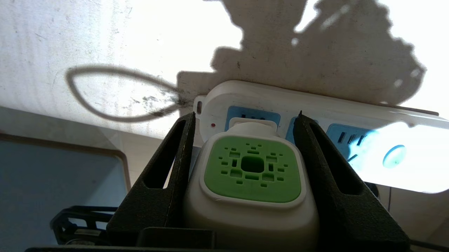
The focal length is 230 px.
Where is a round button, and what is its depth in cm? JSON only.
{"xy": [395, 156], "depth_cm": 18.1}
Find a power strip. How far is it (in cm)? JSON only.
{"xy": [390, 140], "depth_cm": 17.3}
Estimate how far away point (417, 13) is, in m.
0.138
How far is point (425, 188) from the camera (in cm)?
19.9
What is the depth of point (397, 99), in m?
0.168
